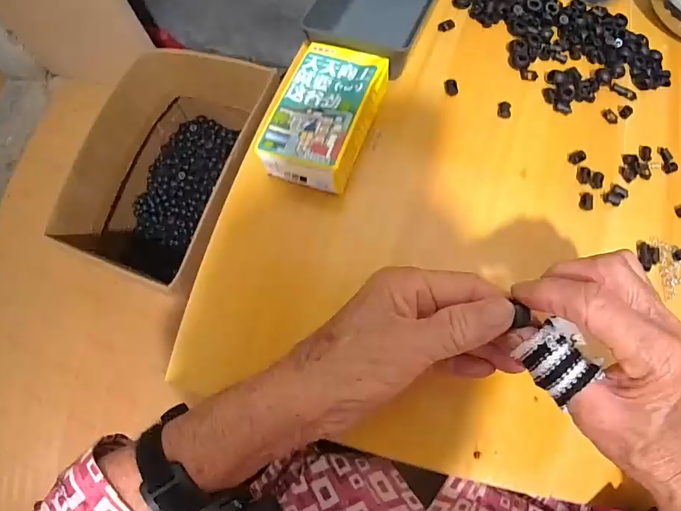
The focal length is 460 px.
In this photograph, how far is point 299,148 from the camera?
311 millimetres

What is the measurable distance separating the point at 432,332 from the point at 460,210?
5.87 inches

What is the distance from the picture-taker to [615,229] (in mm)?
327

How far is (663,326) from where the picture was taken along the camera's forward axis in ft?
0.562

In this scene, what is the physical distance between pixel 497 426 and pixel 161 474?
0.221 metres

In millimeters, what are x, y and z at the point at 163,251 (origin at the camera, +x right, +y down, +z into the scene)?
(-345, -18, 857)

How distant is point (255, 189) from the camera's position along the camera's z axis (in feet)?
1.135

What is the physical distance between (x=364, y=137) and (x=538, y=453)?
0.269 meters

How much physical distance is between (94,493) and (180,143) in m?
0.776

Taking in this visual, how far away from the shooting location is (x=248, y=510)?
0.234 metres

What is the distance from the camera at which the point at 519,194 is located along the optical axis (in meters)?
0.336

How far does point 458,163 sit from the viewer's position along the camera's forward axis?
13.60 inches

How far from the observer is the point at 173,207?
0.856m

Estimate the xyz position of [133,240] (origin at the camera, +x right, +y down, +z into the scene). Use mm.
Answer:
(-417, -43, 869)

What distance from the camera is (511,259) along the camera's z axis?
321mm

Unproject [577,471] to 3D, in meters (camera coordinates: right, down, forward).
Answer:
(0.172, 0.155, 0.279)
